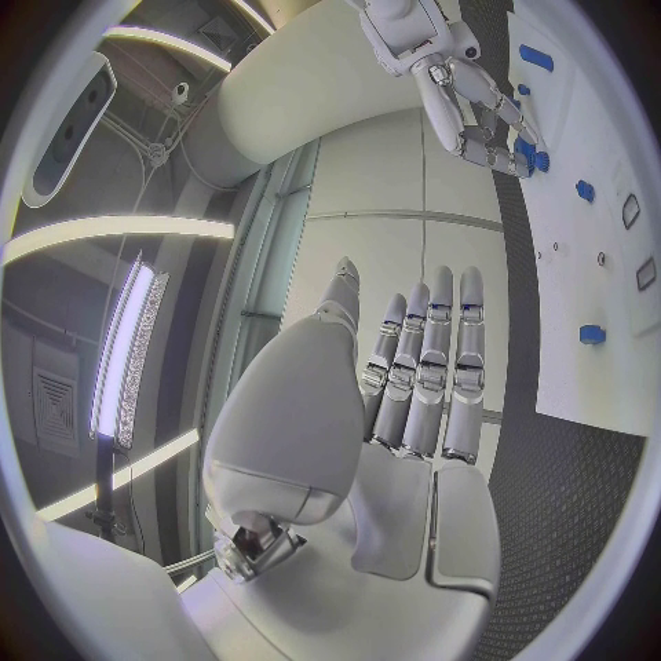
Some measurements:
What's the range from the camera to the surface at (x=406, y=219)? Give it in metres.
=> 1.038
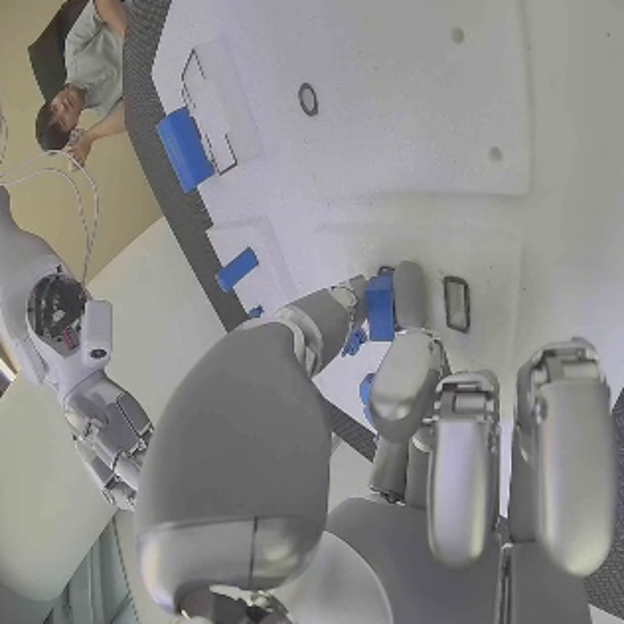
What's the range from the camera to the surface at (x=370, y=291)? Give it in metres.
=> 0.125
